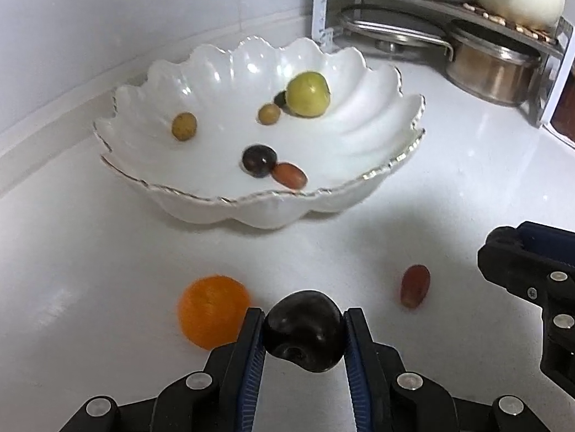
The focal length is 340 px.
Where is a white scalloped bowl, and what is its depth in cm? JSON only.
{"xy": [367, 133], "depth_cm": 31.3}
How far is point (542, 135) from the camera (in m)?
0.389
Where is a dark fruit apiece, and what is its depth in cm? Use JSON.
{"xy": [302, 330], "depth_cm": 10.5}
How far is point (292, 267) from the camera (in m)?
0.235
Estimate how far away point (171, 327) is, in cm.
20.1
